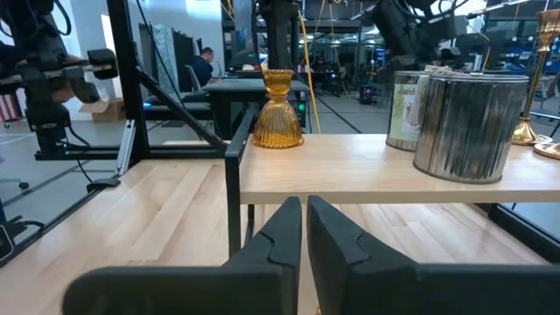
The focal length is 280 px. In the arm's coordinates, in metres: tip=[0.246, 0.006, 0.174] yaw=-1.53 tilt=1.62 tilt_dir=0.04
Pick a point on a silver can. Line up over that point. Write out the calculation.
Silver can: at (475, 101)
Where the gripper would land: below the picture
Error right in the picture ≈ 0.154 m
Error up in the picture ≈ 0.140 m
Picture right, in the arm's axes = (cos(yaw), sin(yaw)) = (cos(-1.53), sin(-1.53)) = (0.041, -0.999)
Picture up, in the arm's axes = (-sin(yaw), cos(yaw)) = (0.999, 0.041)
Move = error right * picture right + error up * picture up = 0.154 * (0.041, -0.999) + 0.140 * (0.999, 0.041) = (0.146, -0.148) m
New position = tip + move = (0.246, 0.006) + (0.146, -0.148) = (0.392, -0.142) m
Distance to move = sqrt(0.146^2 + (-0.148)^2) = 0.208 m
Already lined up (within 0.02 m)? 0.208 >= 0.02, so no
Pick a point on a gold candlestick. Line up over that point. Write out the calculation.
Gold candlestick: at (526, 136)
Where the gripper would land: below the picture
Error right in the picture ≈ 0.320 m
Error up in the picture ≈ 0.266 m
Picture right, in the arm's axes = (cos(yaw), sin(yaw)) = (cos(-1.53), sin(-1.53)) = (0.041, -0.999)
Picture up, in the arm's axes = (-sin(yaw), cos(yaw)) = (0.999, 0.041)
Move = error right * picture right + error up * picture up = 0.320 * (0.041, -0.999) + 0.266 * (0.999, 0.041) = (0.279, -0.309) m
New position = tip + move = (0.246, 0.006) + (0.279, -0.309) = (0.525, -0.303) m
Distance to move = sqrt(0.279^2 + (-0.309)^2) = 0.416 m
Already lined up (within 0.02 m)? 0.416 >= 0.02, so no
